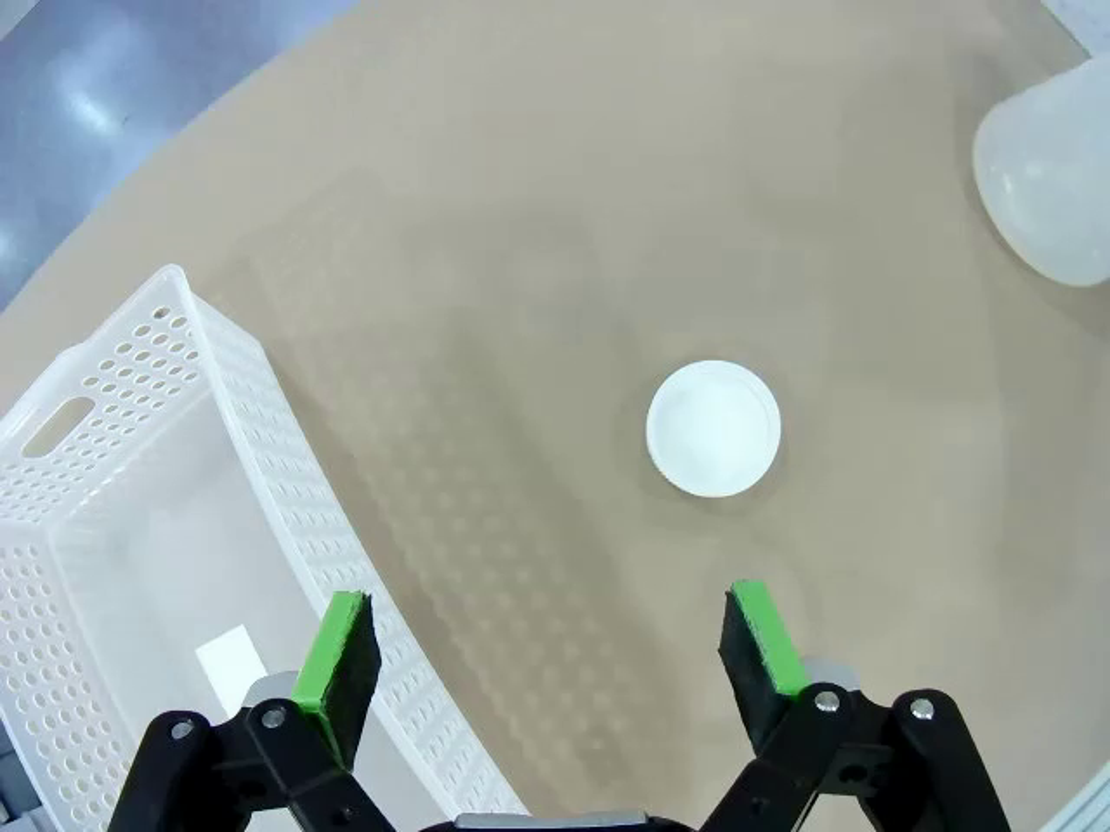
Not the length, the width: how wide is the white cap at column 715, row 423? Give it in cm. About 5.3 cm
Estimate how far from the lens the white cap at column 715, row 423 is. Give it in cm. About 24.1 cm
